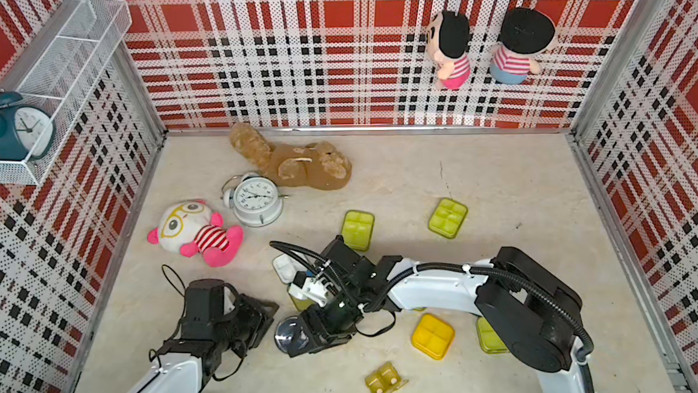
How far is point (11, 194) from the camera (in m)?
0.742
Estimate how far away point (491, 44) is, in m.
1.084
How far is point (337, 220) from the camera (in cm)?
105.1
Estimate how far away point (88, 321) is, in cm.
94.7
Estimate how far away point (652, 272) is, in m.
0.996
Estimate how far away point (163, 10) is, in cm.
99.8
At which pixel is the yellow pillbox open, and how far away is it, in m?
(432, 337), 0.865 m
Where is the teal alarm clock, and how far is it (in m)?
(7, 129), 0.623 m
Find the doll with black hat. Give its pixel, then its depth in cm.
(525, 33), 94.6 cm
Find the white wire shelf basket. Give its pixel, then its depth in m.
(31, 132), 0.663 m
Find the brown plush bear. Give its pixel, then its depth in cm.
(317, 165), 103.5 cm
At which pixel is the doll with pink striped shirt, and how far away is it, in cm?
(449, 42), 97.3 cm
